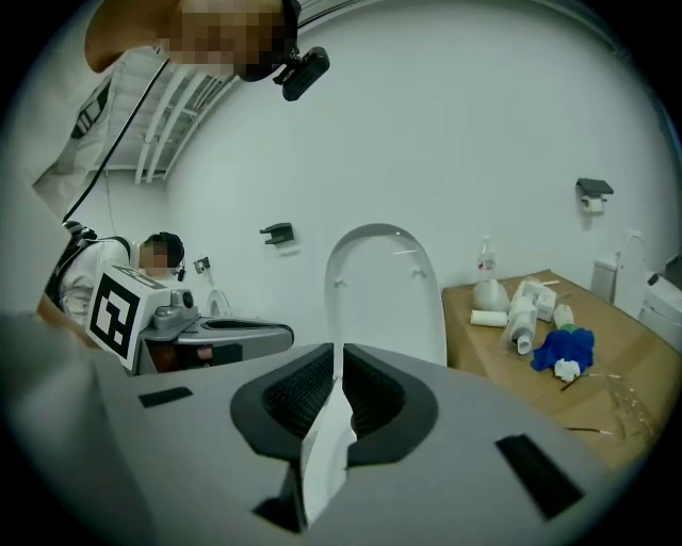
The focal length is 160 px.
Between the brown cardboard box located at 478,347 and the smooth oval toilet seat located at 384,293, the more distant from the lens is the smooth oval toilet seat.
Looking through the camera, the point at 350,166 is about 0.675 m away.
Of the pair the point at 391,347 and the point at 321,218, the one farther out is the point at 321,218.
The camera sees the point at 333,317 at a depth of 0.543 m.
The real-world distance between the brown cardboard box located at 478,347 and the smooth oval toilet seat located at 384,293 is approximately 0.302 m.
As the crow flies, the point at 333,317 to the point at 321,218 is 0.498 m.
